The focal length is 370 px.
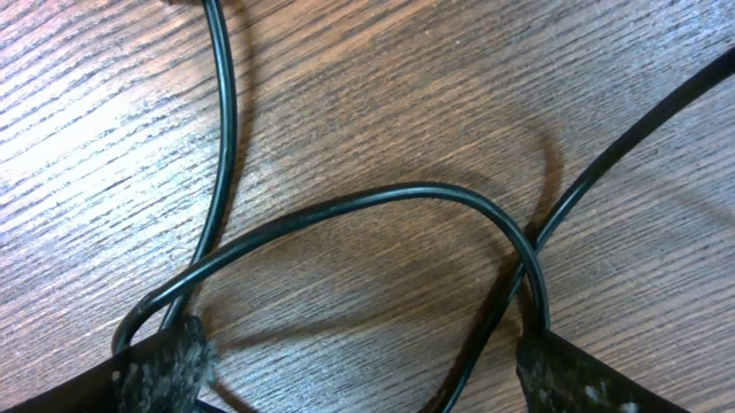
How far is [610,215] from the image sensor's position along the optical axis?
0.302 ft

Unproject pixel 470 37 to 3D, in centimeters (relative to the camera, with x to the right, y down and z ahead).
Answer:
(2.3, -3.8, 8.3)

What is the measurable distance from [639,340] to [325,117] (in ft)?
0.332

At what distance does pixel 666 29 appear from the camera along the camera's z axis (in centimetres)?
8.3

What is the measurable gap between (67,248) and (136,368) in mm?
46

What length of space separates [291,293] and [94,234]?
0.051 meters

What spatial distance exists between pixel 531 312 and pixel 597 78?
0.060 meters

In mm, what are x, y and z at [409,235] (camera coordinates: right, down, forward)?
(10, 7, 93)

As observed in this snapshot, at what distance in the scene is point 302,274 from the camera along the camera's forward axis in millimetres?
94

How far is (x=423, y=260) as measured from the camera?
0.094 m

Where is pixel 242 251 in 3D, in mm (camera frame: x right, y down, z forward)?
(-29, 10, 85)

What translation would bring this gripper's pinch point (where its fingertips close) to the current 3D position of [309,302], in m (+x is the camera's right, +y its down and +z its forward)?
(-0.014, -0.009, 0.001)

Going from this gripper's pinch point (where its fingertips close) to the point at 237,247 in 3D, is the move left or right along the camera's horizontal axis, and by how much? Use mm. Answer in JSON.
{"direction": "left", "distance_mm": 29}

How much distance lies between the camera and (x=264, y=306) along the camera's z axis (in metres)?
0.096

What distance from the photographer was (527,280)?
9.6 centimetres

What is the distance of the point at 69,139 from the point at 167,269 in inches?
1.49

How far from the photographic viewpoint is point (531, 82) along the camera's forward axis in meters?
0.085

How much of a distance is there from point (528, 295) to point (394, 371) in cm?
4.1

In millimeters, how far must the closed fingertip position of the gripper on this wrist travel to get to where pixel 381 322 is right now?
6

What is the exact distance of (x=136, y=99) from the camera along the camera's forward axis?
8.5cm

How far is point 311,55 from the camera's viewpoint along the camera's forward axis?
0.084m
